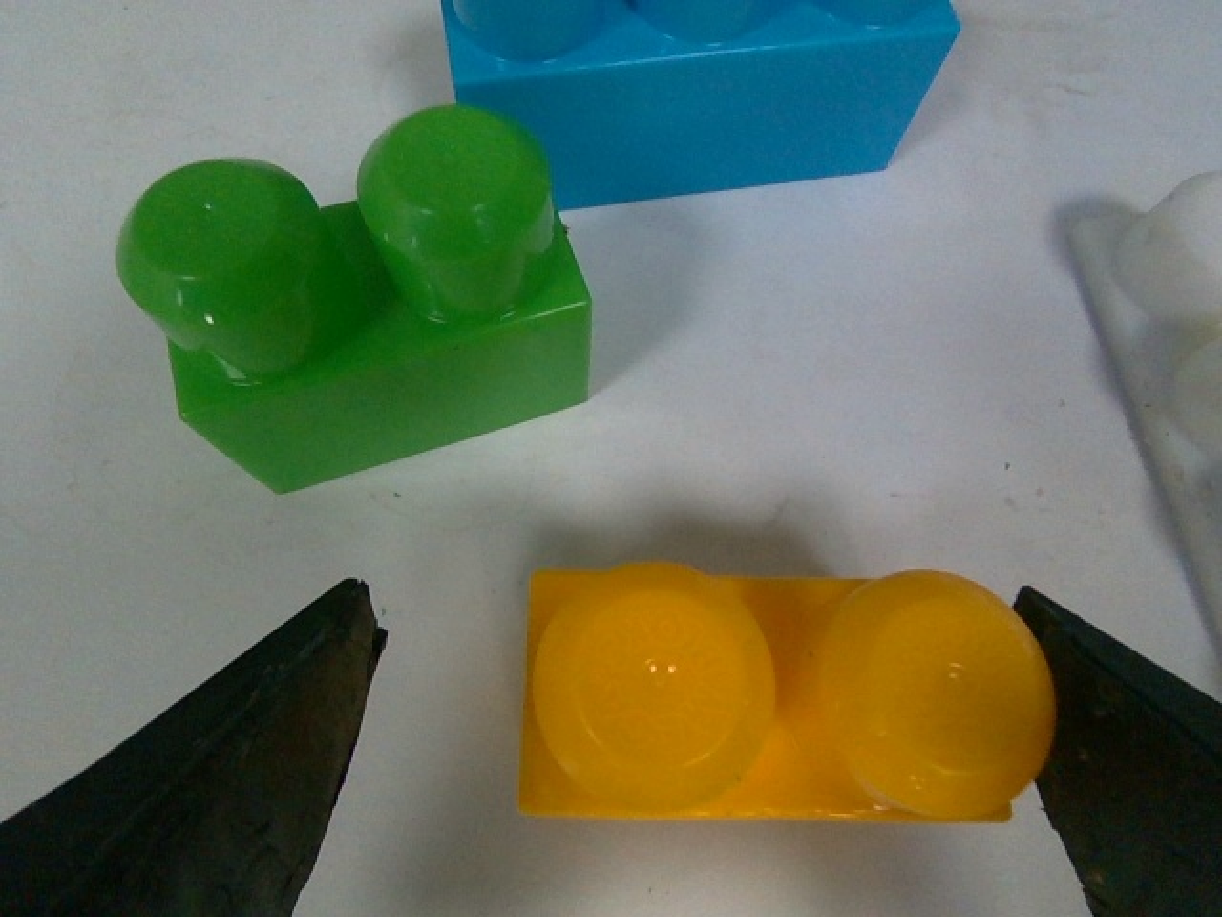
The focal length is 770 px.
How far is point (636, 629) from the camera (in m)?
0.08
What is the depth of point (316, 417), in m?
0.12
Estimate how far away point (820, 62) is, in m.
0.14
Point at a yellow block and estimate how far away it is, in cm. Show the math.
Pixel: (694, 696)
Endpoints: (525, 689), (1052, 696)
Size in the image = √((1052 − 525)² + (696 − 689)²) = 527 px
Actual size ≈ 5.7 cm
Distance from the camera = focal length × actual size / size in the image = 770 × 5.7 / 527 = 8.3 cm
